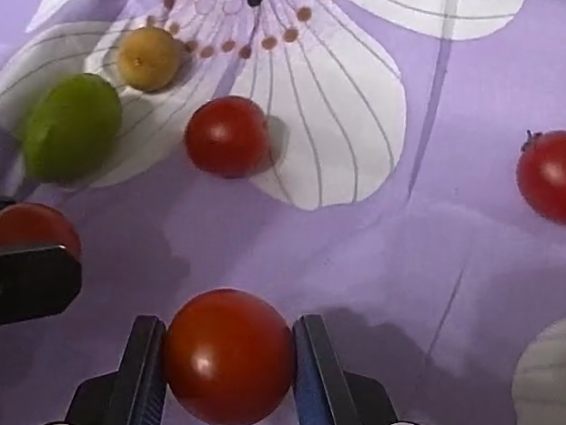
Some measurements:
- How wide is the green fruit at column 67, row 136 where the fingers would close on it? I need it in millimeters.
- Best guess: 45 millimeters.
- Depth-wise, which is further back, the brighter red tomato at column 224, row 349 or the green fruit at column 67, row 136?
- That's the green fruit.
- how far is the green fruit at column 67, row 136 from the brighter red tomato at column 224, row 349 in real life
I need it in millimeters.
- It comes to 118 millimeters.
